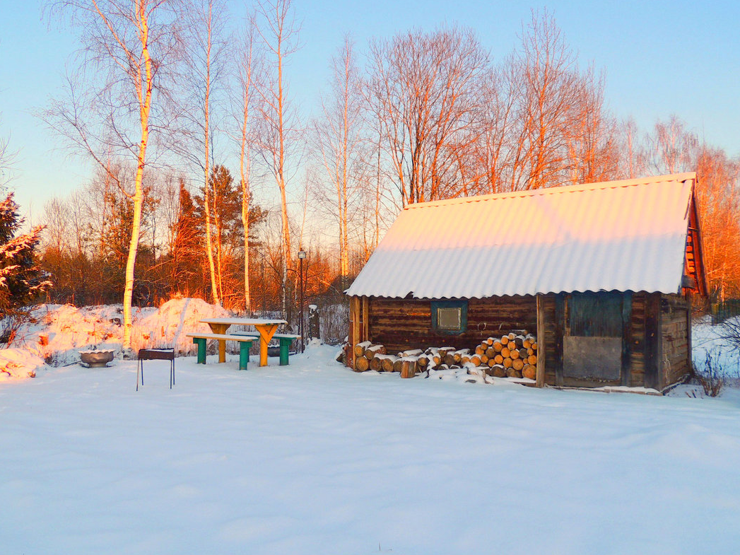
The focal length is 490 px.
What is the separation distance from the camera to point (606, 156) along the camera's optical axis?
25044 mm

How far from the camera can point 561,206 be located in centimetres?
1249

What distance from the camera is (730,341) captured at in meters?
10.3

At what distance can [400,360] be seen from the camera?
1209cm

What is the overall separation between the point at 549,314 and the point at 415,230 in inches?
197

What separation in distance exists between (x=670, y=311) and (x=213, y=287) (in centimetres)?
1703

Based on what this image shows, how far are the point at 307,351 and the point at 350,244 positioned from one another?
58.5ft

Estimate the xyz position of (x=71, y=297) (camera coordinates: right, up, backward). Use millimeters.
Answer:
(-17113, -1135, -27921)

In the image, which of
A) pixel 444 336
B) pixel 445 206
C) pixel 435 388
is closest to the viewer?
pixel 435 388

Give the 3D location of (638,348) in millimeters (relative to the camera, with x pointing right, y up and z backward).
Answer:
(5275, -1391, -9828)

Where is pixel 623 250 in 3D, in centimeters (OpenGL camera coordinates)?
(528, 56, -1041)

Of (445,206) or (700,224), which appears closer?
(700,224)

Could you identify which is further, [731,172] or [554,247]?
[731,172]

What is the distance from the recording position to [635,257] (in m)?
10.1

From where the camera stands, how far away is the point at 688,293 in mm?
11951

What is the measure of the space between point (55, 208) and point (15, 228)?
32.1 meters

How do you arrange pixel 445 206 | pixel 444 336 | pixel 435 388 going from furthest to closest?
1. pixel 445 206
2. pixel 444 336
3. pixel 435 388

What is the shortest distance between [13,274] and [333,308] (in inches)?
625

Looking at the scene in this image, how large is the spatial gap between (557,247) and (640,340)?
2673mm

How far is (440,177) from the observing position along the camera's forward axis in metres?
22.4

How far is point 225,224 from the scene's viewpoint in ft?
103

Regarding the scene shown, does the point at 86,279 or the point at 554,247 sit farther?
the point at 86,279

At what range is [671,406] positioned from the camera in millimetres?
8256
